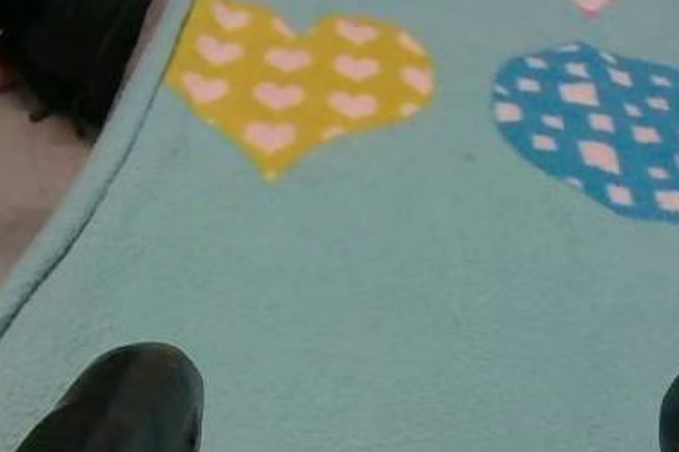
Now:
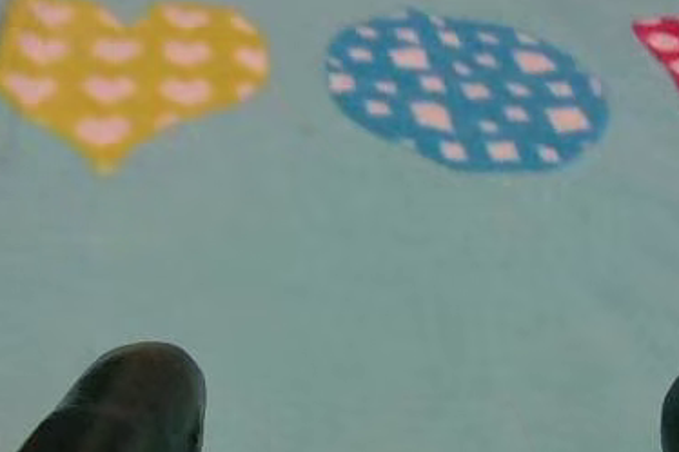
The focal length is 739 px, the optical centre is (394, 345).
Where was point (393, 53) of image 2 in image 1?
[562, 87]
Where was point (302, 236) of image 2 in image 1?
[459, 266]
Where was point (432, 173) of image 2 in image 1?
[597, 216]
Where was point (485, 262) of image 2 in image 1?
[649, 317]
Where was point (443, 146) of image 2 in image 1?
[610, 188]
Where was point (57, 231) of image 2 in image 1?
[218, 232]
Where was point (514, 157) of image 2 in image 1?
out of view
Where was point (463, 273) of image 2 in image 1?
[625, 325]
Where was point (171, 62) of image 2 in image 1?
[340, 75]
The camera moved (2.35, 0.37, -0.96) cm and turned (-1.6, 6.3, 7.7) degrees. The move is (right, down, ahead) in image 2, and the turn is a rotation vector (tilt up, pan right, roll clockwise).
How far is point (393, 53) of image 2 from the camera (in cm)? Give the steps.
Same point in image 1: (562, 87)
Lens distortion: small
Without the rotation = (562, 87) rotated by (1.6, -6.3, -7.7) degrees = (443, 53)
Parallax in x = 443 - 393 = 50 px
Pixels from centre = 443 - 394 = 49 px
Depth = (focal length * move right - pixels from centre * move ahead) / parallax = (739 * 2.35 - 49 * (-0.96)) / 50 = (1736.65 - (-47.04)) / 50 = 1783.69 / 50 = 35.7 cm
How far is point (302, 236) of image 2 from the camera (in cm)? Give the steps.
Same point in image 1: (459, 266)
Lens distortion: small
Without the rotation = (459, 266) rotated by (1.6, -6.3, -7.7) degrees = (365, 243)
Parallax in x = 365 - 302 = 63 px
Pixels from centre = 365 - 394 = -29 px
Depth = (focal length * move right - pixels from centre * move ahead) / parallax = (739 * 2.35 - (-29) * (-0.96)) / 63 = (1736.65 - 27.84) / 63 = 1708.81 / 63 = 27.1 cm
